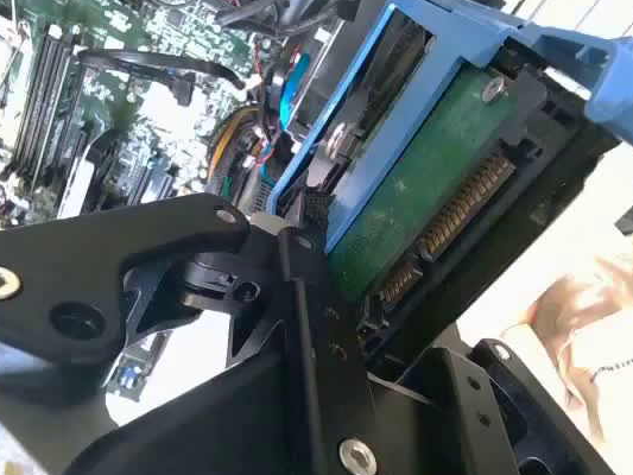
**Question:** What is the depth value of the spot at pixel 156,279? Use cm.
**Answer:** 9.6

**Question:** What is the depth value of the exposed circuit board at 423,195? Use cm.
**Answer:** 10.7

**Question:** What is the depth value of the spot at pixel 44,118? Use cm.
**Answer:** 41.4

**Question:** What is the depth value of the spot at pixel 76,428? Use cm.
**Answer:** 6.0

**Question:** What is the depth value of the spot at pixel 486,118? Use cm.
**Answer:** 9.8

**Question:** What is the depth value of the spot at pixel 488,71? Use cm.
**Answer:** 10.2

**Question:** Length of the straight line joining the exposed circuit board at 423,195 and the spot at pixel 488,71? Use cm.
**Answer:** 3.0

